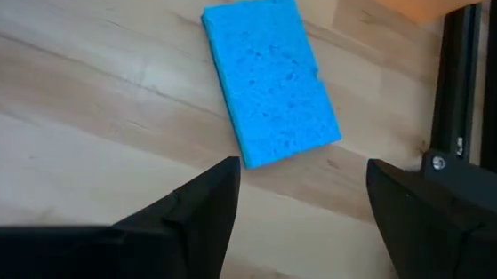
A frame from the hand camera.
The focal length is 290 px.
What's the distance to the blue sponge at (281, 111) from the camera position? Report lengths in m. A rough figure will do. Roughly 0.18 meters
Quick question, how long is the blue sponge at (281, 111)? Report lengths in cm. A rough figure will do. Roughly 10 centimeters
